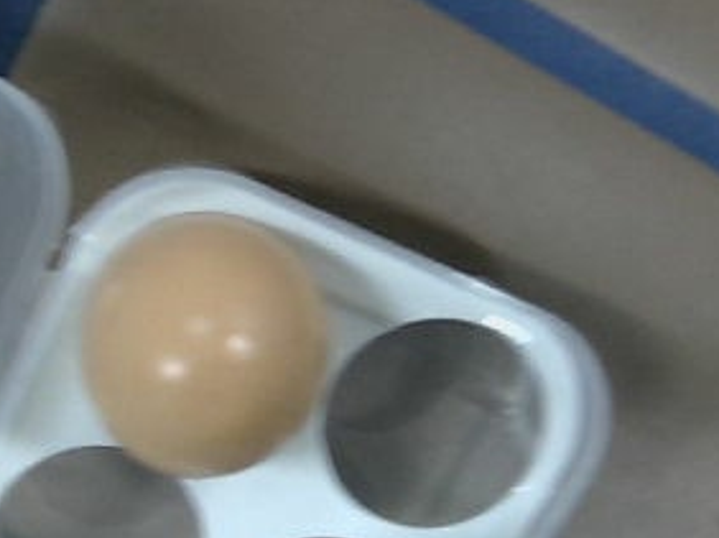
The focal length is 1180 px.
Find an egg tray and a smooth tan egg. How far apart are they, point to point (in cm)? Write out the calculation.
Egg tray: at (450, 444), depth ≈ 26.4 cm
Smooth tan egg: at (207, 325), depth ≈ 22.0 cm
Gap across the image ≈ 6.0 cm
Depth gap = 26.4 - 22.0 = 4.4 cm
Total distance = sqrt(gap across the image^2 + depth gap^2) = sqrt(6.0^2 + 4.4^2) = 7.4 cm
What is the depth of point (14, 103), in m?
0.24
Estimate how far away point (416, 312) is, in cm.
25.4
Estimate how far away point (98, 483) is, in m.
0.26
